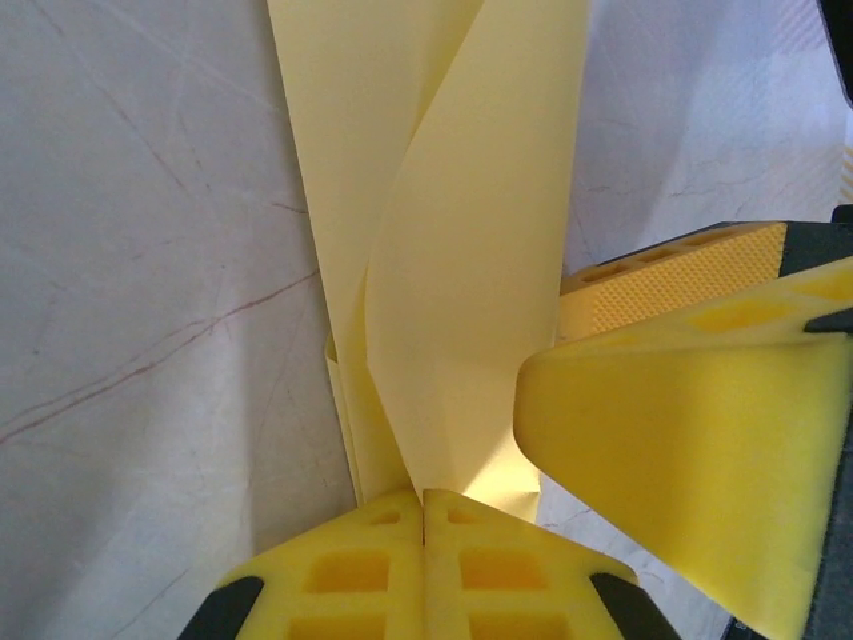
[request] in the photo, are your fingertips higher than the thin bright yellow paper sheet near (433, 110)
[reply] no
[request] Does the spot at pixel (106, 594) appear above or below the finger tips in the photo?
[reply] below
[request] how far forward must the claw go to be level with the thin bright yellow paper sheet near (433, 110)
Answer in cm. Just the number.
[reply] 2.3
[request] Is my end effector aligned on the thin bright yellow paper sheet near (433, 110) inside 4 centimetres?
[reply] no
